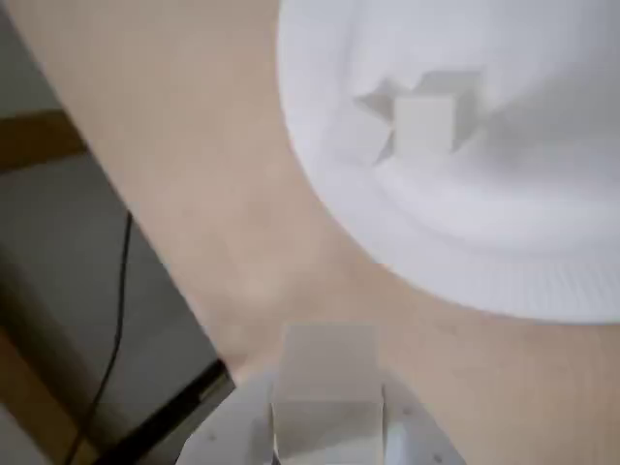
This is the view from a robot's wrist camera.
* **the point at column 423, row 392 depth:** 24.0 centimetres
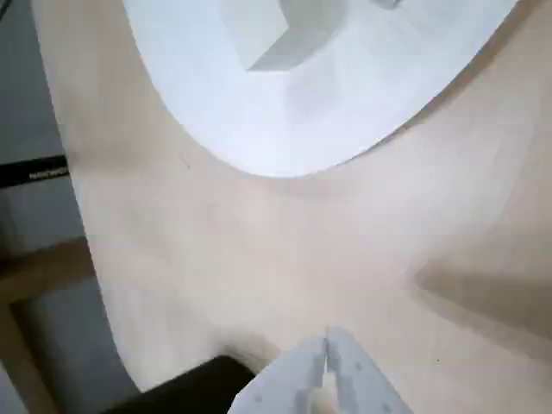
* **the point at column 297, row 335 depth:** 15.2 centimetres
